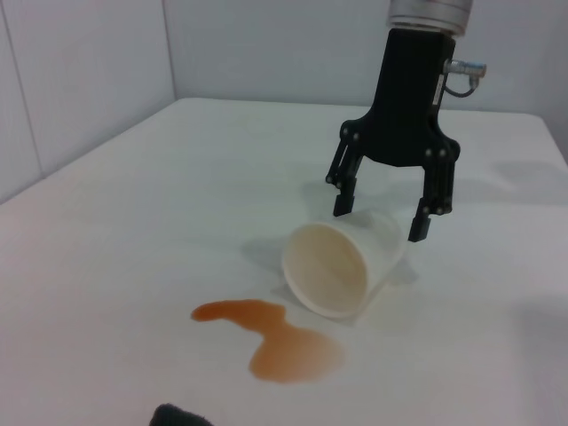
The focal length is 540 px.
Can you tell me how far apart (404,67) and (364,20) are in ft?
1.57

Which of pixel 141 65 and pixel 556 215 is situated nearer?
pixel 556 215

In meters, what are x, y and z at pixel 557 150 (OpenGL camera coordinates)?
(0.360, 0.084, -0.703)

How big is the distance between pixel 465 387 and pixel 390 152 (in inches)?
6.75

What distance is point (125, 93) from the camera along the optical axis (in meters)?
0.80

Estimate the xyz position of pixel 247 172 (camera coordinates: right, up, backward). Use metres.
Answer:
(-0.037, 0.051, -0.644)

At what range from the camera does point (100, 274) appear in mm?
450

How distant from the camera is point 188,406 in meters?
0.32

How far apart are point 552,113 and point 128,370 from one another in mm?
736

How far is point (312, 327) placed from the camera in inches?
15.17

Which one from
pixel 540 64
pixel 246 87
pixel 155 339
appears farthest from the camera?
pixel 246 87

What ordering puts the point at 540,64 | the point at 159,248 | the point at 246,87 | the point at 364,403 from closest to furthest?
the point at 364,403, the point at 159,248, the point at 540,64, the point at 246,87

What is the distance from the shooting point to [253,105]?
2.988 feet

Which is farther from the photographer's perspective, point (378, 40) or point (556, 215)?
point (378, 40)

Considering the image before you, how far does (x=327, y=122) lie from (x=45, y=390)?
1.938 feet

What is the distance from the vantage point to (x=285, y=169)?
652 mm

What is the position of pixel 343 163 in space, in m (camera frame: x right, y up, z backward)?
(0.054, 0.042, -0.443)

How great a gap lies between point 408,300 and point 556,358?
0.10m

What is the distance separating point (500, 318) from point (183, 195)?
341mm

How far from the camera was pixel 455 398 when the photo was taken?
0.33 m

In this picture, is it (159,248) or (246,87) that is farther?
(246,87)

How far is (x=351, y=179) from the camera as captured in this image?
17.71 inches

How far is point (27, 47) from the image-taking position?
601 mm
